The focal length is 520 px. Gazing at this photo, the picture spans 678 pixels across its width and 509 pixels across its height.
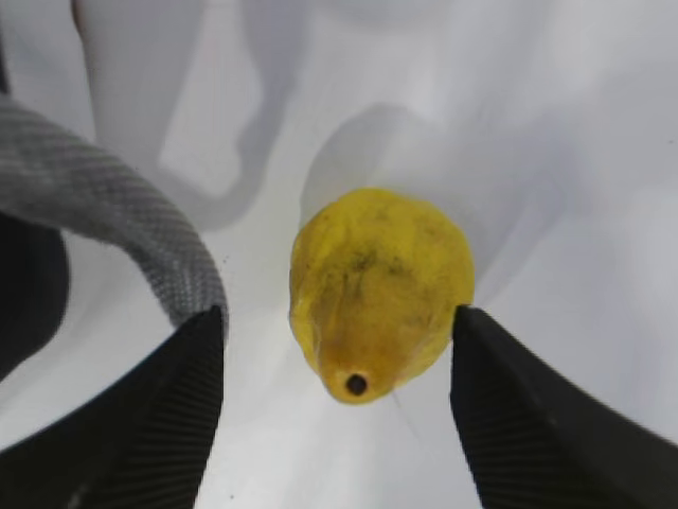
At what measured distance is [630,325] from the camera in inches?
10.41

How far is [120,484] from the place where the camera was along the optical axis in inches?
2.59

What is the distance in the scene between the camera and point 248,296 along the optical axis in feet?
0.811

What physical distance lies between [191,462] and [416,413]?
0.590ft

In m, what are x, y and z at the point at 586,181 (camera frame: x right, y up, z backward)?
(0.120, 0.026, -0.257)

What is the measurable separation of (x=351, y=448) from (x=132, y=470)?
204 mm

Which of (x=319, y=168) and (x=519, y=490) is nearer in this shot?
(x=519, y=490)

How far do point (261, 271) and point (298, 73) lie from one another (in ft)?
0.311

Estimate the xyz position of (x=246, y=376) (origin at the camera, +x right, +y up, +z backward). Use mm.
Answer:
(-46, -68, -251)

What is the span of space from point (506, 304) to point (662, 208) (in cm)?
9.2

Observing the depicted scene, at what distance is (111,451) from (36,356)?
0.208m

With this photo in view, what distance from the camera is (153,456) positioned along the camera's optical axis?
78 millimetres

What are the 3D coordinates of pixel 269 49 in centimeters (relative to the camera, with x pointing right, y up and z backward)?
(-3.3, 8.6, -24.2)

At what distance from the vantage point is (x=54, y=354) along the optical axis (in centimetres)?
24.2

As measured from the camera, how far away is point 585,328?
26.2 cm

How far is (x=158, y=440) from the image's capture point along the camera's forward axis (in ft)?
0.263

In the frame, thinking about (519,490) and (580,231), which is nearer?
(519,490)

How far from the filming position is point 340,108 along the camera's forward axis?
24.6 centimetres

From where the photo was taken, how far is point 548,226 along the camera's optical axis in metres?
0.258

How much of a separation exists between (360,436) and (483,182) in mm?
138

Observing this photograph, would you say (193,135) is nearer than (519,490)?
No
